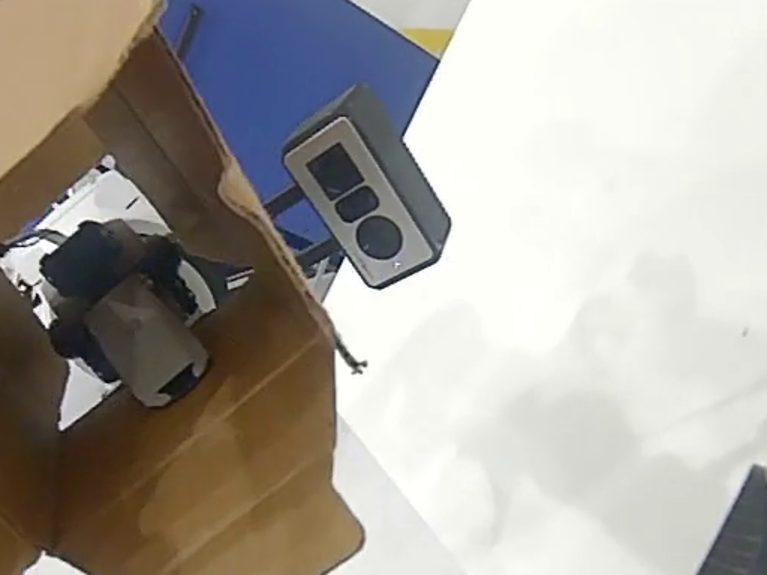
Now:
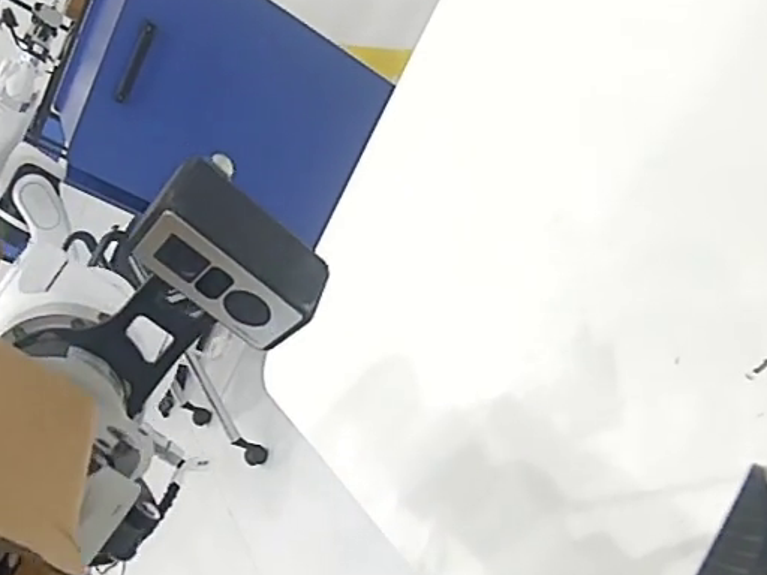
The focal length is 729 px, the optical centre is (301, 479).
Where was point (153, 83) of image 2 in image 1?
[200, 66]
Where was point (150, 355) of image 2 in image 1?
moved
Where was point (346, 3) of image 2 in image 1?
out of view
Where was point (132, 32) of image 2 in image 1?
[179, 16]
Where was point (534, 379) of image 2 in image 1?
[587, 353]
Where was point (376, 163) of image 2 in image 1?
[423, 134]
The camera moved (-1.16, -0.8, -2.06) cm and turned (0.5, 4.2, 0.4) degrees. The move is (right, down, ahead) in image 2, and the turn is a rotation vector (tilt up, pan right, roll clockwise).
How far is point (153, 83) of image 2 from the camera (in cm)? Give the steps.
Match in image 1: (200, 66)
Lens distortion: too large to triangulate
Estimated depth ≈ 121.2 cm
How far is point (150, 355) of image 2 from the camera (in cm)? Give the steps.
Match in image 1: it moved, so can't triangulate
Estimated depth ≈ 32.9 cm
